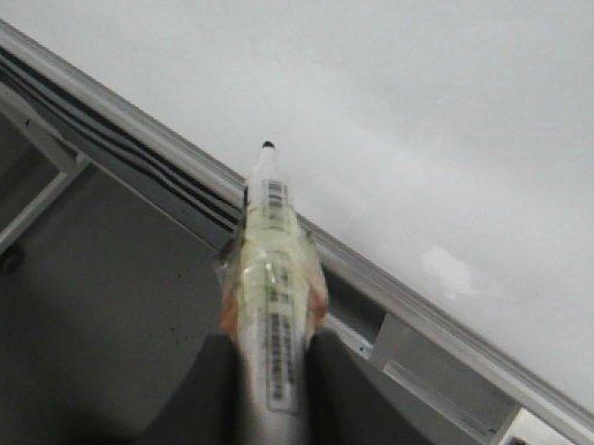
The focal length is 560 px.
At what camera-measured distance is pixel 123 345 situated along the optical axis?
1.116 metres

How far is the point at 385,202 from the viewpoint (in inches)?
10.70

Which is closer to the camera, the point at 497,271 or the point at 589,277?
the point at 589,277

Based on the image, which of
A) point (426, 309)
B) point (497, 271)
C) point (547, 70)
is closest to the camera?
point (547, 70)

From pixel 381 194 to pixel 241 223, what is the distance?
131mm

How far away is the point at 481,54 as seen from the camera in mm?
215

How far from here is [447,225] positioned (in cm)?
25.8

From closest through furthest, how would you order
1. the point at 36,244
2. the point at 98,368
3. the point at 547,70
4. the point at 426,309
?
the point at 547,70
the point at 426,309
the point at 98,368
the point at 36,244

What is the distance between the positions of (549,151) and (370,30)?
0.085 m

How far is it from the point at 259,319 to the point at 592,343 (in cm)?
18.7

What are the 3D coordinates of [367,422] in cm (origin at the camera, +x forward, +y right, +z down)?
(8.0, 1.0, 2.8)

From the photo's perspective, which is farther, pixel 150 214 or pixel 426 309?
pixel 150 214

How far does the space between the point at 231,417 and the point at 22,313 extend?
3.969 ft

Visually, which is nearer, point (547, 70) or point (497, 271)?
point (547, 70)

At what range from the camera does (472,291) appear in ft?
0.878

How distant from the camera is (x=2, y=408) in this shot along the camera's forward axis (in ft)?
3.581

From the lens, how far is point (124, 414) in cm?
107.0

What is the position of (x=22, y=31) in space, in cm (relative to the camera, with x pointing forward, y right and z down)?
(37.0, -18.2, -12.7)

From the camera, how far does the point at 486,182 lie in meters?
0.238

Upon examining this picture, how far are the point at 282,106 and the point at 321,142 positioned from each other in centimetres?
2.7

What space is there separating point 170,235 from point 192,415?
1.136 metres

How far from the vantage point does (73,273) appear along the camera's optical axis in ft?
3.853

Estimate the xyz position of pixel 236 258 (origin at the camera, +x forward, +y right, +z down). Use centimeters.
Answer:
(13.9, -1.5, 0.9)
